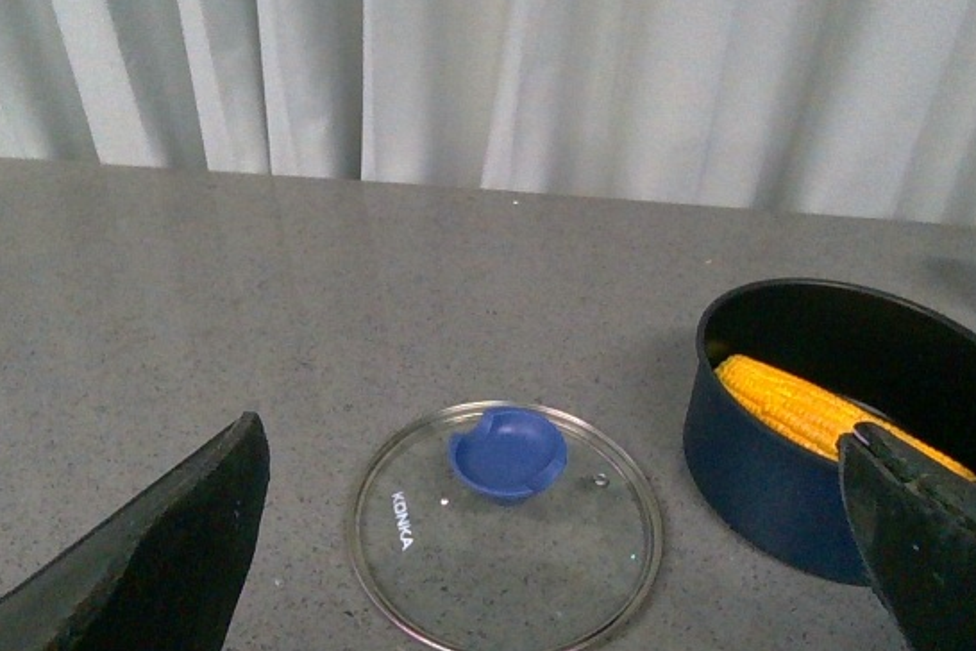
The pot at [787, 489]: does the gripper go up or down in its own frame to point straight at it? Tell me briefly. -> It's down in the gripper's frame.
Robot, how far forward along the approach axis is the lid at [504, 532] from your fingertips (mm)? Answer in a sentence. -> Only counting the approach direction, the lid at [504, 532] is forward of the fingertip plane by 189 mm.
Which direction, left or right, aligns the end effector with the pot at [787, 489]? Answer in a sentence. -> Relative to the gripper, the pot at [787, 489] is on the right.
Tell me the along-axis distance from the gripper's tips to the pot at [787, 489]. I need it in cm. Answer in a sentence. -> Only counting the approach direction, the pot at [787, 489] is forward of the fingertip plane by 17.2 cm.
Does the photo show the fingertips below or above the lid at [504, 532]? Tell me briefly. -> The fingertips appear above the lid at [504, 532] in the photo.
